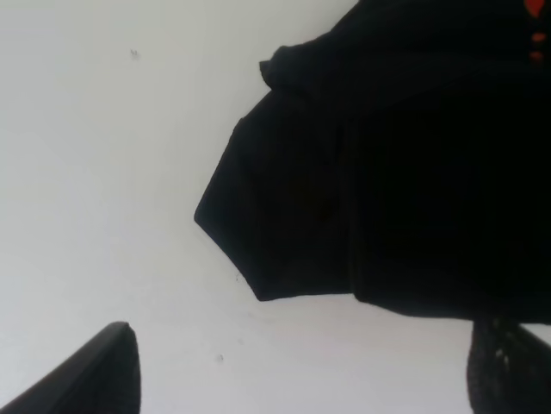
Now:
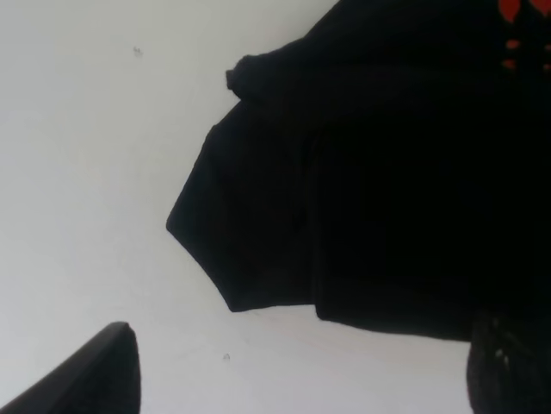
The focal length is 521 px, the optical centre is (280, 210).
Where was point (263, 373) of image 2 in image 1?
[258, 375]
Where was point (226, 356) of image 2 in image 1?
[221, 358]
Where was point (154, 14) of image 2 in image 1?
[151, 16]
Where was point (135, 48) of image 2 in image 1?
[132, 50]
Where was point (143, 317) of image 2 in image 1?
[138, 318]
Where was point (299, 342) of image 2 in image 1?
[293, 344]
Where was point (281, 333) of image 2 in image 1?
[276, 334]
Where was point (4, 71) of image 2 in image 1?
[1, 72]
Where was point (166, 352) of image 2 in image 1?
[161, 353]
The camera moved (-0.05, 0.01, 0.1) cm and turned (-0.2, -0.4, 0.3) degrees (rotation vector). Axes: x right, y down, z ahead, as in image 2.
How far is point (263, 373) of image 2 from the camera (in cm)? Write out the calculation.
In image 1: (258, 375)
Lens distortion: small
With the camera's turn undone = (258, 375) rotated by (0.2, 0.4, -0.3) degrees = (263, 373)
Parallax in x = 263 - 263 = 0 px, too small to triangulate
Estimated depth: about 19.9 cm
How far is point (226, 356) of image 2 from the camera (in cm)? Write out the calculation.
In image 1: (221, 358)
Lens distortion: small
With the camera's turn undone = (221, 358) rotated by (0.2, 0.4, -0.3) degrees = (226, 356)
Parallax in x = 226 - 226 = 0 px, too small to triangulate
Estimated depth: about 19.8 cm
